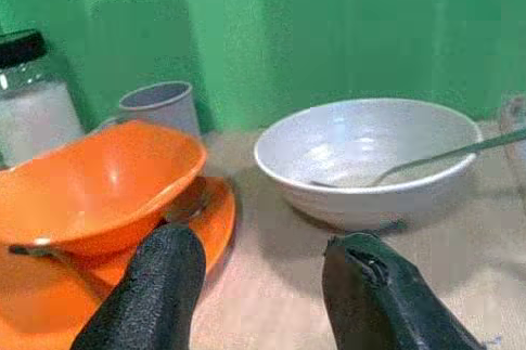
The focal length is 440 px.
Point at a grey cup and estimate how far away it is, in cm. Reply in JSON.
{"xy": [161, 106], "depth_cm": 43.0}
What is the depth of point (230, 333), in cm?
26.7
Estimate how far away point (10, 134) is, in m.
0.499
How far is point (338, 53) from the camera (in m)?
0.440
